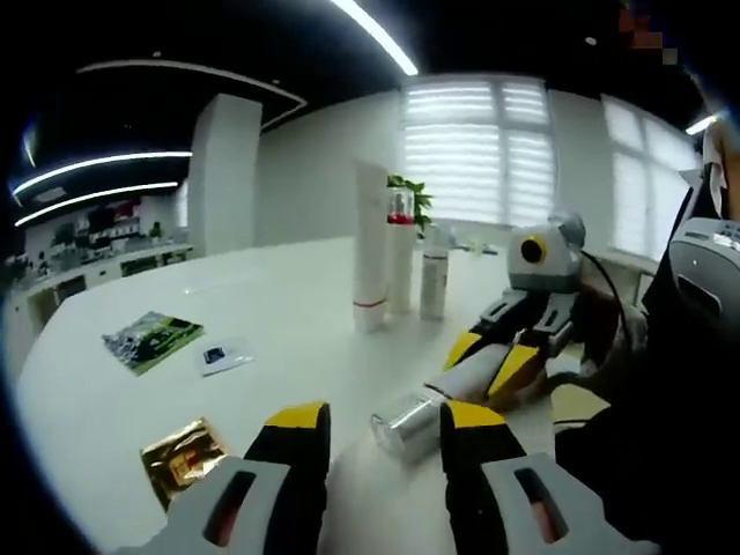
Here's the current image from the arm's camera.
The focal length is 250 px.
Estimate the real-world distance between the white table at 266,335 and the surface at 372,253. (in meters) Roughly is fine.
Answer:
0.15 meters
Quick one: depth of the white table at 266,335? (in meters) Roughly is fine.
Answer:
0.26 meters
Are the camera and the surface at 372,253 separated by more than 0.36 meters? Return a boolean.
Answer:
False
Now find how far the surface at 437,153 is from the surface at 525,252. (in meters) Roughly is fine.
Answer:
2.55 meters
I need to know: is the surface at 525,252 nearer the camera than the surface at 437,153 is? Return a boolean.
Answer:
True
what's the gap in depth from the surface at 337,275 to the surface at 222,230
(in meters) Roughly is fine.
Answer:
1.73 meters
